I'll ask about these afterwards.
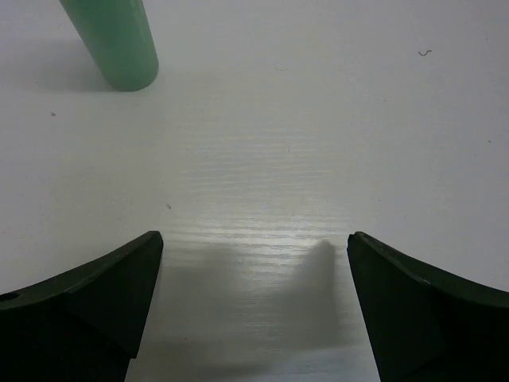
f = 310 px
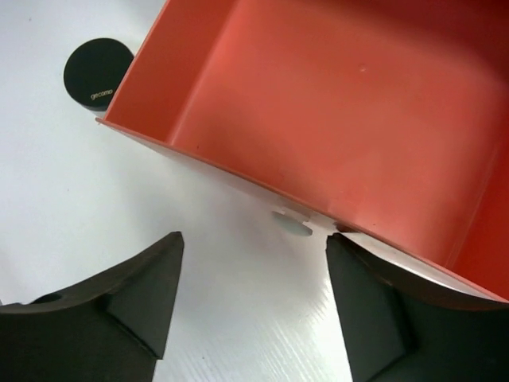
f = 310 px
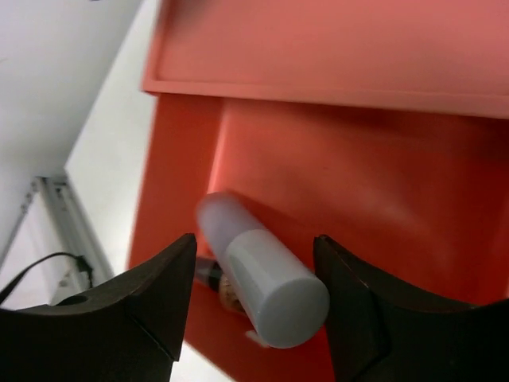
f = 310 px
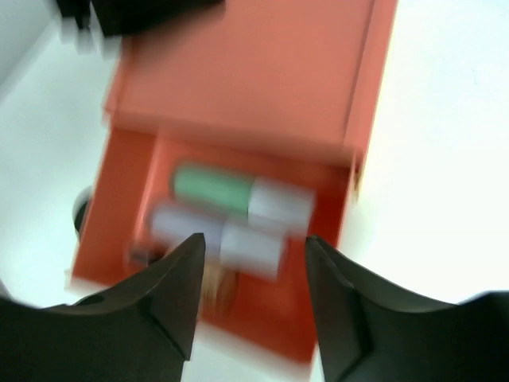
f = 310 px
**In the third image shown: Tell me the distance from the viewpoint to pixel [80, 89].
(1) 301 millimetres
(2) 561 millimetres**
2

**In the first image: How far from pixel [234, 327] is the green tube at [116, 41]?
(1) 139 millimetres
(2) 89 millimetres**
1

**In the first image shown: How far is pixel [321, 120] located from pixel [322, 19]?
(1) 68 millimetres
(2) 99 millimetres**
1

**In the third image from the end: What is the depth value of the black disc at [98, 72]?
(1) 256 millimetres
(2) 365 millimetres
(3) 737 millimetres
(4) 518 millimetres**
1

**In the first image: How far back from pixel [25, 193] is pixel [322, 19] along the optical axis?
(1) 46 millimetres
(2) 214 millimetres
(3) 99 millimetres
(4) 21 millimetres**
1

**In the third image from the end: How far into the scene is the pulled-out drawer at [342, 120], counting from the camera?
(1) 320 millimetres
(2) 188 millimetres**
2

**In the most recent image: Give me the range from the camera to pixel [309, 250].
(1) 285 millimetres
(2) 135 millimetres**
2

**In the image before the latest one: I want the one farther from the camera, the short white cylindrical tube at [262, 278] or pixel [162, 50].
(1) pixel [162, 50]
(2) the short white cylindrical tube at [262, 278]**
1

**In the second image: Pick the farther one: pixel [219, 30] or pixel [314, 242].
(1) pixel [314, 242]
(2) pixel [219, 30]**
1

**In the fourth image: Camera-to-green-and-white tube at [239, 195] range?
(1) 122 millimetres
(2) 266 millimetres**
2

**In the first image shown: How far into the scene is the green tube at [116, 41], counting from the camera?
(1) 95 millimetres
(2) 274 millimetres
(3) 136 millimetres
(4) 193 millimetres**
3

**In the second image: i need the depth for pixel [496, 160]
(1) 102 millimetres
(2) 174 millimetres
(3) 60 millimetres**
2

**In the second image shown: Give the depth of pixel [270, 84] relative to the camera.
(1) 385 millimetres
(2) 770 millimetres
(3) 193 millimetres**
3

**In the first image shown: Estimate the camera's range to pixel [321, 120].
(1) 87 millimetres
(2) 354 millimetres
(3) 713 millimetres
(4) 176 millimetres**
4

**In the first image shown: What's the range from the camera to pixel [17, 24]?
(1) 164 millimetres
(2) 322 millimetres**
1

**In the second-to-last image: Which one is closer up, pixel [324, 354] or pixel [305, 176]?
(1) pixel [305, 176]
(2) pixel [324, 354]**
2

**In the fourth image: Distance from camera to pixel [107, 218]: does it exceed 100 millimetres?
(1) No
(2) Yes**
2

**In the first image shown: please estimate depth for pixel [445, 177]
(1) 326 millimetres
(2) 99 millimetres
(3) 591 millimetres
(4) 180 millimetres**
4

